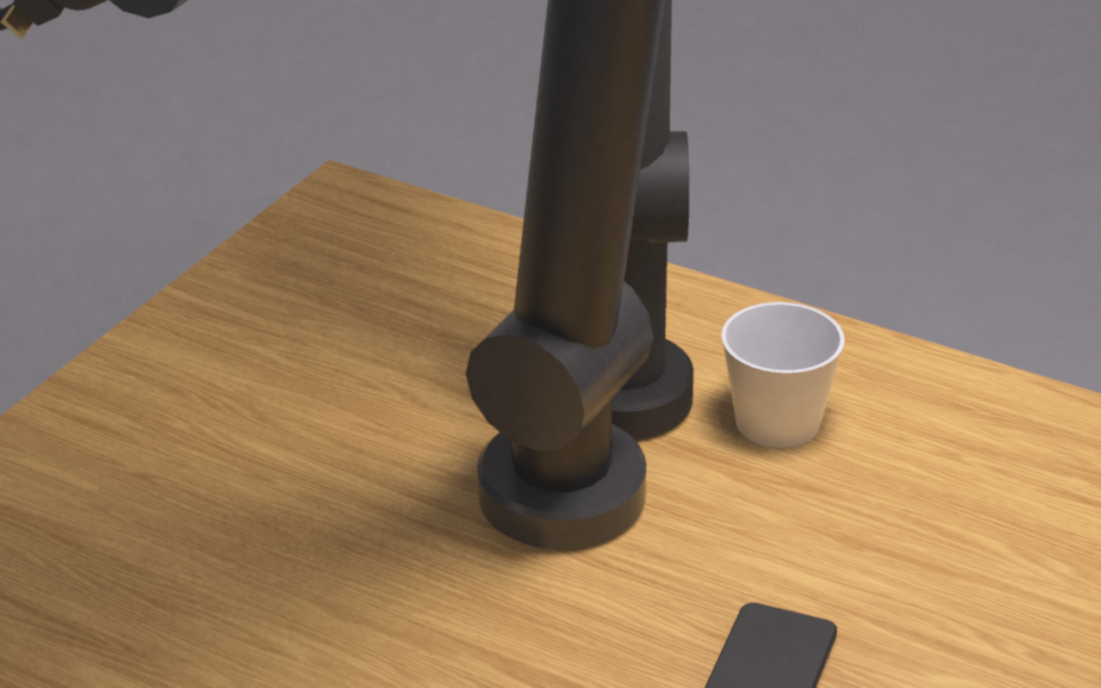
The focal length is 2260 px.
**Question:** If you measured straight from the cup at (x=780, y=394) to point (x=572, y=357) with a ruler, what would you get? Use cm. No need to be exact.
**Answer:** approximately 21 centimetres

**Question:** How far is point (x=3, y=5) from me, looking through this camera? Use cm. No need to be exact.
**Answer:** approximately 395 centimetres

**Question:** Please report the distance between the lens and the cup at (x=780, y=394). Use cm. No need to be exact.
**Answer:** approximately 168 centimetres

